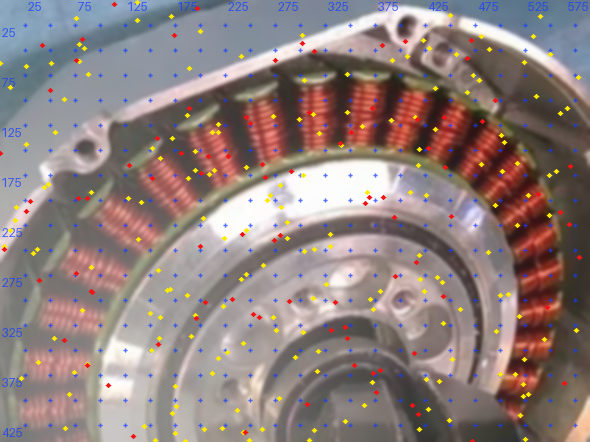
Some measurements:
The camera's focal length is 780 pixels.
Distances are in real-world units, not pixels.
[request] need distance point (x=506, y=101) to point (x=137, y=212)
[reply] About 0.053 m.
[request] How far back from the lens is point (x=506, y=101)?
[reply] About 0.107 m.
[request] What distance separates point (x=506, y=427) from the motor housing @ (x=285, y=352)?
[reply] About 0.030 m.
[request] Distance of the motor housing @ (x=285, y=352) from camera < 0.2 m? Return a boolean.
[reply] True
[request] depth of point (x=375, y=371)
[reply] About 0.098 m.
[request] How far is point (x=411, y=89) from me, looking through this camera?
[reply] About 0.093 m.
